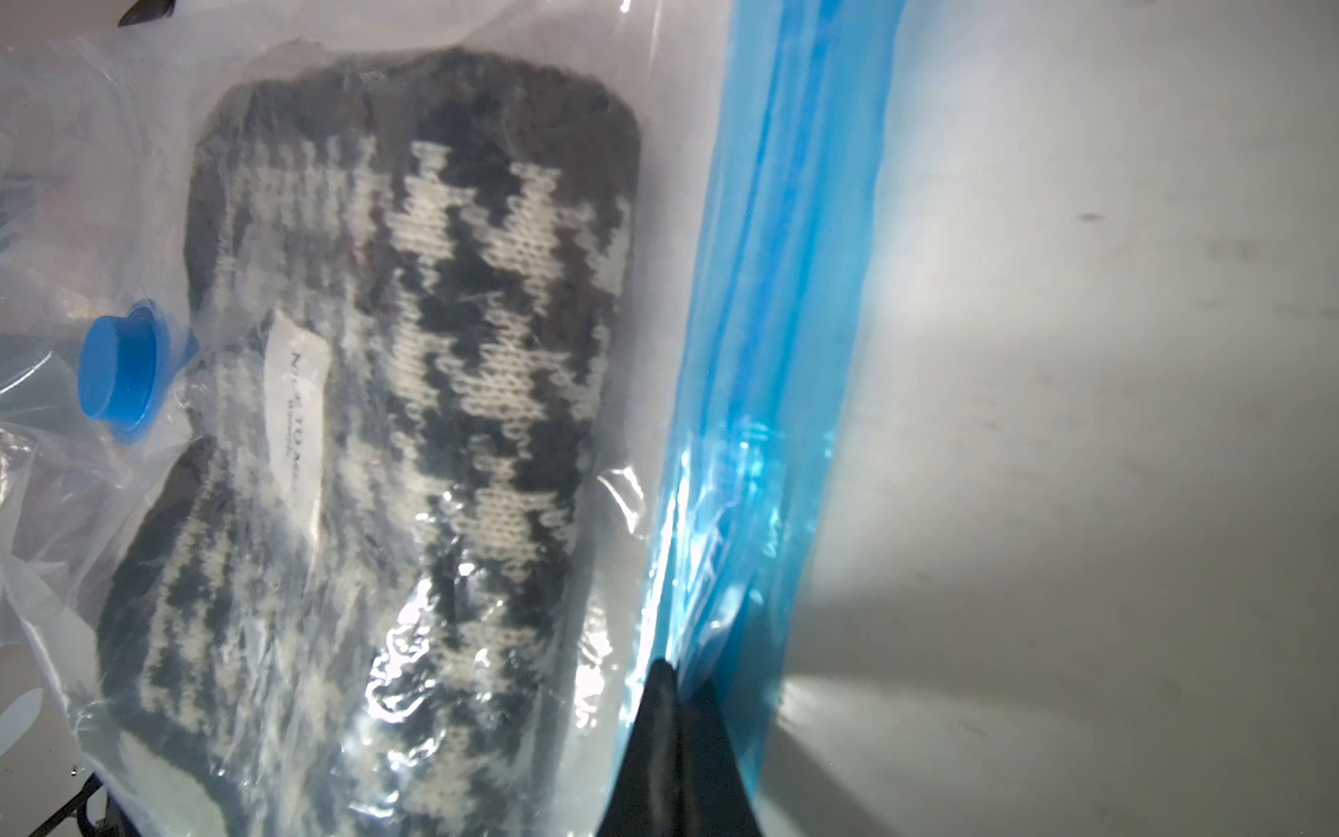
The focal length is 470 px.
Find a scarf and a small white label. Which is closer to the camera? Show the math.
Scarf: at (464, 347), depth ≈ 8.6 cm
Small white label: at (298, 406), depth ≈ 11.2 cm
Compare the depths: 8.6 < 11.2
Closer to the camera: scarf
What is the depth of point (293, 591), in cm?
11.7
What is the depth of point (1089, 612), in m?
0.061
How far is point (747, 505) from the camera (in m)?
0.087
